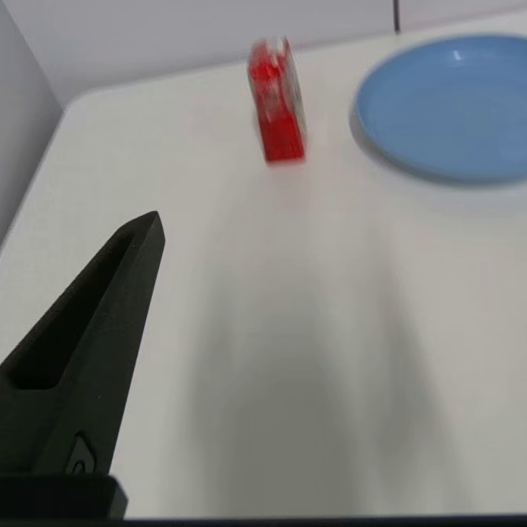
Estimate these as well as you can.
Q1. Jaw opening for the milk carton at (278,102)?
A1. about 3.6cm

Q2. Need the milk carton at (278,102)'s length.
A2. about 9.5cm

